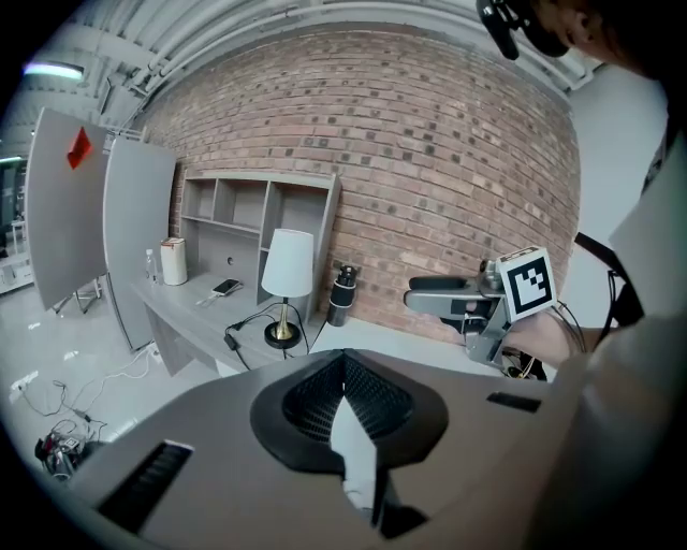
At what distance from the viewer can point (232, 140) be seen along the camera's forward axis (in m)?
0.681

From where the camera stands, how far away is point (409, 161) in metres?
0.573

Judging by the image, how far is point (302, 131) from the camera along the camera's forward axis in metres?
0.615

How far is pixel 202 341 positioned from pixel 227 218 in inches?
24.00

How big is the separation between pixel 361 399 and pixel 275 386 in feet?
0.180

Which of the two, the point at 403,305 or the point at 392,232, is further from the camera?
the point at 403,305

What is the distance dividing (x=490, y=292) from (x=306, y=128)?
0.911 meters

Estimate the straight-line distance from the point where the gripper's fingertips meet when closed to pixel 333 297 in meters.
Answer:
0.538

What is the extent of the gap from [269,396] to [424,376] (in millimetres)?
73

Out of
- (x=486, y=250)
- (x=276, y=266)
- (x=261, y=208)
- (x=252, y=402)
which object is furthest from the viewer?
(x=261, y=208)

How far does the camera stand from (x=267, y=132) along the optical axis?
64.1 centimetres

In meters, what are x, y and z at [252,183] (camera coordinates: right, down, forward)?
(-0.440, -0.437, 0.671)

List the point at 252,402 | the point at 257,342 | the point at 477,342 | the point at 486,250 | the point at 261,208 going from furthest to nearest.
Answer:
the point at 261,208 → the point at 486,250 → the point at 257,342 → the point at 477,342 → the point at 252,402

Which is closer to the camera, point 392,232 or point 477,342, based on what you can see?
point 477,342

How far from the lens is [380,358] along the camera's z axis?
9.4cm

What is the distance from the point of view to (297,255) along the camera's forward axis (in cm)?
43.6

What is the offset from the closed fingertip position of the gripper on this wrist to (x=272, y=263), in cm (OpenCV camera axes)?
(-20.5, -7.9, 31.8)

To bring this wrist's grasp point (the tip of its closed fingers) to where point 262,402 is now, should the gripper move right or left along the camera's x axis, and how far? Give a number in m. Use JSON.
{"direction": "left", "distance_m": 0.039}

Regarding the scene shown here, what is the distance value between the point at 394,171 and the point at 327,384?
2.429 ft

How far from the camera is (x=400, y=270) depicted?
68.8 cm

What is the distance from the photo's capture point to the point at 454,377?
0.064 m

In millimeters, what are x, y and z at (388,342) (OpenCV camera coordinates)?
(192, 299, 657)

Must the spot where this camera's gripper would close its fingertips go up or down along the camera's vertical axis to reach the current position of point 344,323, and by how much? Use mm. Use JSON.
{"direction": "down", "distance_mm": 170}

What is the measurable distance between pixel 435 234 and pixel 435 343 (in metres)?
0.524

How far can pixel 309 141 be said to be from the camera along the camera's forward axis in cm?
62.2

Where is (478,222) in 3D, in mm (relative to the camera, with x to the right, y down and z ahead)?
(587, -219, 572)

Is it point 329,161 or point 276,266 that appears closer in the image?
point 276,266
